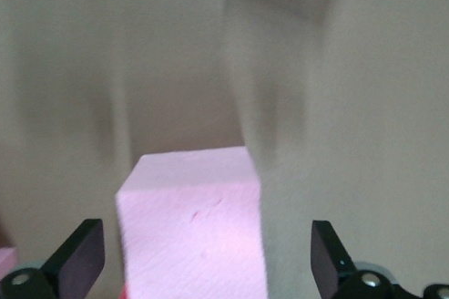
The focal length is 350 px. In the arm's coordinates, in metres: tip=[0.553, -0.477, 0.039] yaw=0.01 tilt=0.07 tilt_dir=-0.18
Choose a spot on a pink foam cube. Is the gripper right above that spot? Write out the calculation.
Pink foam cube: pixel (192, 229)
Where the gripper would land: (207, 240)
Error right in the picture ≈ -0.005 m
Error up in the picture ≈ 0.019 m
Picture right, in the arm's axes = (cos(yaw), sin(yaw)) = (cos(0.01), sin(0.01)) = (1.000, 0.010)
Picture up, in the arm's axes = (-sin(yaw), cos(yaw)) = (-0.010, 1.000)
Move = error right · picture right + error up · picture up = -0.005 · (1.000, 0.010) + 0.019 · (-0.010, 1.000) = (-0.005, 0.019) m
Target = tip + move = (0.553, -0.477) + (-0.005, 0.019) = (0.548, -0.458) m
Distance to move = √((-0.005)² + 0.019²) = 0.01965 m
Lined up (within 0.02 m)? 0.01965 < 0.02, so yes
